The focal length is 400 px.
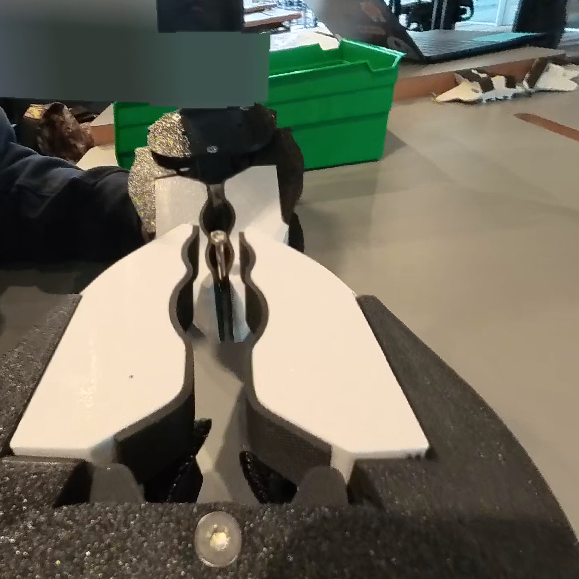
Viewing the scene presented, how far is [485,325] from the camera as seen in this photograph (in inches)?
9.71

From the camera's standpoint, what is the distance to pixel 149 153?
0.680 ft

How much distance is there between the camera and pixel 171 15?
169 mm

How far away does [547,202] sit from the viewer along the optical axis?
35.6 cm

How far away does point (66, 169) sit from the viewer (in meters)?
0.308

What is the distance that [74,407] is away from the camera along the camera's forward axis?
0.210 feet

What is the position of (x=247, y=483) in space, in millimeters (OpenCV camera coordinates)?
(-21, 80, 175)

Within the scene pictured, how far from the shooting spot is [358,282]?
282 mm

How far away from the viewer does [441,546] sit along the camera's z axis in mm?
54

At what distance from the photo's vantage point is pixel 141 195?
0.188m

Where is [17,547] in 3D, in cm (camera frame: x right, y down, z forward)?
(-3.3, 3.0, 4.5)

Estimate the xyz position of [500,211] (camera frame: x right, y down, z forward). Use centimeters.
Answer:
(15.9, -6.5, 34.9)
